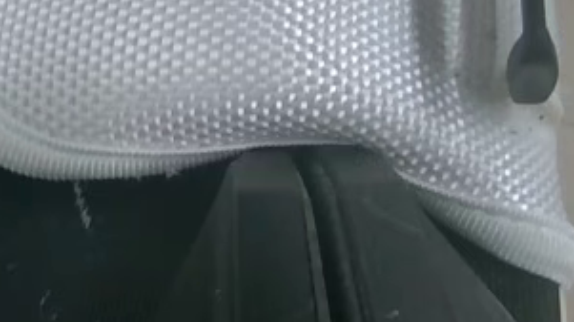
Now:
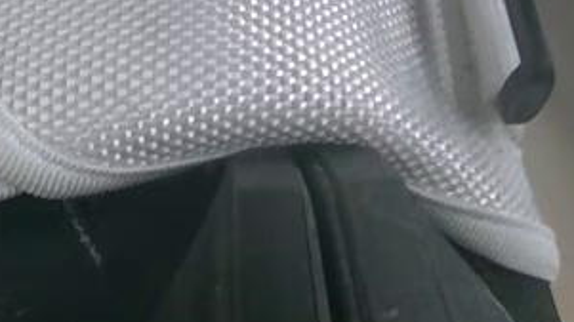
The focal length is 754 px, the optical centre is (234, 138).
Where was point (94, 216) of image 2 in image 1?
moved
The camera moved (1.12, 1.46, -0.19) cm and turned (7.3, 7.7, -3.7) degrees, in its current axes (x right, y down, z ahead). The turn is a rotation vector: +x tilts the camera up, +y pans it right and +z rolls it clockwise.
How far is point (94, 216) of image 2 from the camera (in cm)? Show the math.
Match in image 1: it moved, so can't triangulate
Depth ≈ 8.9 cm
